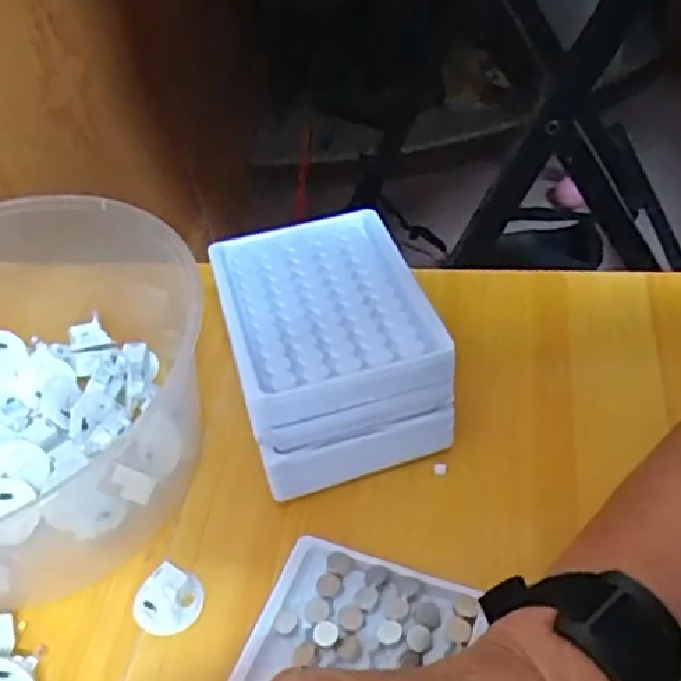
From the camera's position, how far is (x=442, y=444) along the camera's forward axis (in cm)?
40.3

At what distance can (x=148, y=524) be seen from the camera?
40.0 cm

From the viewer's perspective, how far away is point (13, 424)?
446 millimetres

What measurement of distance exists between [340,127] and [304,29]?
0.210 m

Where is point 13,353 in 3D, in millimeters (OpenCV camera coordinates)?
(-198, 8, 474)

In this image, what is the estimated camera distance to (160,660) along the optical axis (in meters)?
0.357

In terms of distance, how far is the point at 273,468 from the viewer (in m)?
0.382

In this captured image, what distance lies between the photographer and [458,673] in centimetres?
24.7

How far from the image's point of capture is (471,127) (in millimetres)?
1399

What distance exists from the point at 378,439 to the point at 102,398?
164mm

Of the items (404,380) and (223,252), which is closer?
(404,380)

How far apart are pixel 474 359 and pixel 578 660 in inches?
8.45

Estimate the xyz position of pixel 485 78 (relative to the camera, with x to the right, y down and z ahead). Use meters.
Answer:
(0.231, -0.417, 1.267)

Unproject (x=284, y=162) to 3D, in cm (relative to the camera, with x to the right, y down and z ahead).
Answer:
(-9.2, -29.5, 130.7)

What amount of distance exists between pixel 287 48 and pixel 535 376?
0.981m

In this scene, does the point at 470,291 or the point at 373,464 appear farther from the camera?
the point at 470,291

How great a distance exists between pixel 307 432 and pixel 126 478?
100 millimetres

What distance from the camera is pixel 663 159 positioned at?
1247mm

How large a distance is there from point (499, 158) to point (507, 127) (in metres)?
0.060

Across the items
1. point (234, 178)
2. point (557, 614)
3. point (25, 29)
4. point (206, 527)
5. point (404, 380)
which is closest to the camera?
point (557, 614)

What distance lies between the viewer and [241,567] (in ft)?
1.273

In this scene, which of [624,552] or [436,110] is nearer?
[624,552]

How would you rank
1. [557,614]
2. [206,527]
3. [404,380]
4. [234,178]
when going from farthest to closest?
[234,178], [206,527], [404,380], [557,614]
